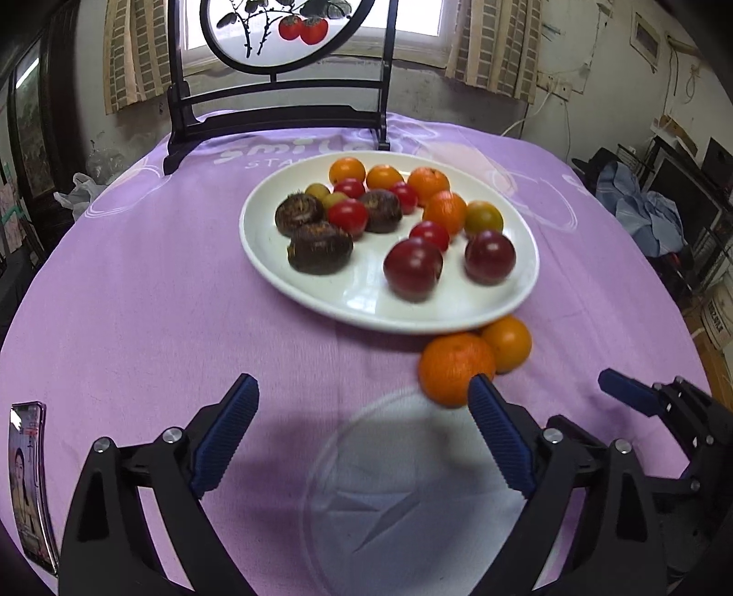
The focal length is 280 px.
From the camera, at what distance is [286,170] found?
26.1cm

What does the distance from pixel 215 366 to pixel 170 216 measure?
20.3 centimetres

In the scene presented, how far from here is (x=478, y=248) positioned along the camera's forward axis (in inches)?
7.58

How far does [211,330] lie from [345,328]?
0.093 meters

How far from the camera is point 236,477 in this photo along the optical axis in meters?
0.119

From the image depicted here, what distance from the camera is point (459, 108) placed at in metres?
0.851

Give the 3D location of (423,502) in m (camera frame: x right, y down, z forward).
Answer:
(0.032, 0.106, 0.119)

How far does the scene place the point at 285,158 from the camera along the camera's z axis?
1.085 ft

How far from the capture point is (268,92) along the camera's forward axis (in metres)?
0.782

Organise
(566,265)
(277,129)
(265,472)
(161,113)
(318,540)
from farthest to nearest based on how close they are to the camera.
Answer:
(161,113), (277,129), (566,265), (265,472), (318,540)

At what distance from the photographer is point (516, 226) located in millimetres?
236

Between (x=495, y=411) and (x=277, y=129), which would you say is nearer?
(x=495, y=411)

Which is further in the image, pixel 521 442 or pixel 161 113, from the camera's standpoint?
pixel 161 113

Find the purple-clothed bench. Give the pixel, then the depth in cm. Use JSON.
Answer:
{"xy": [136, 321], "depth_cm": 16.9}

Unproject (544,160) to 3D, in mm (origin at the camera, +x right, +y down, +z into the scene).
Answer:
(380, -295, 441)

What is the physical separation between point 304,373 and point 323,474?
0.201 ft

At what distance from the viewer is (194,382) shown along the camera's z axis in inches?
5.89

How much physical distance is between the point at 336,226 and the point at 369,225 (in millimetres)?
40
